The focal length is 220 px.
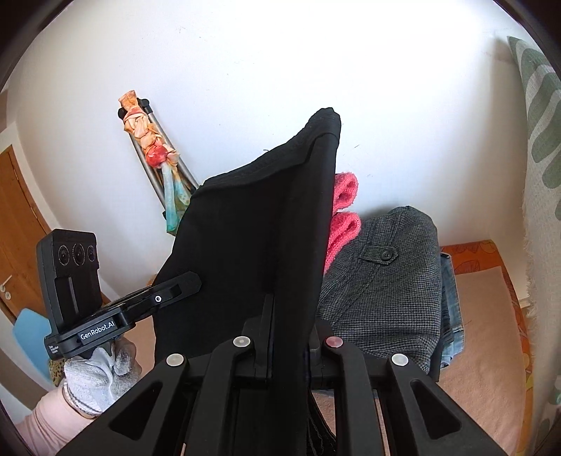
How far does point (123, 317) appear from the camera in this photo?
0.115 m

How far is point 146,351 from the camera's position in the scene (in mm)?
453

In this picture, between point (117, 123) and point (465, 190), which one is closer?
point (465, 190)

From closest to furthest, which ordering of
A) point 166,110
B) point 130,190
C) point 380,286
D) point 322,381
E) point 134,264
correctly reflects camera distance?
1. point 322,381
2. point 380,286
3. point 166,110
4. point 130,190
5. point 134,264

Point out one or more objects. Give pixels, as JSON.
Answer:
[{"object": "pink knit", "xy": [343, 228]}]

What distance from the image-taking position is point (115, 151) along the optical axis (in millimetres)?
404

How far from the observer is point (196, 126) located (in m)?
0.322

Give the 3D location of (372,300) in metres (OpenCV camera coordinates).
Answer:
(0.102, 0.066, 0.225)

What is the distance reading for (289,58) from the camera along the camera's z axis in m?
0.214

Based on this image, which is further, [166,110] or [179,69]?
[166,110]

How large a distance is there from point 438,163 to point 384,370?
313mm

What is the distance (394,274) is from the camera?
237 mm

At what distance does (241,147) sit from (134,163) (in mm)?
309

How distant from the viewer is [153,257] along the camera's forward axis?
708 mm

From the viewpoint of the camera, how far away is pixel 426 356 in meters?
0.147

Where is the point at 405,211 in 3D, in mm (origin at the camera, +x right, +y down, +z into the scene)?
(186, -47, 290)

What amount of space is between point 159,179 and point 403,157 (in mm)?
377

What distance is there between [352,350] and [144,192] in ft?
1.926
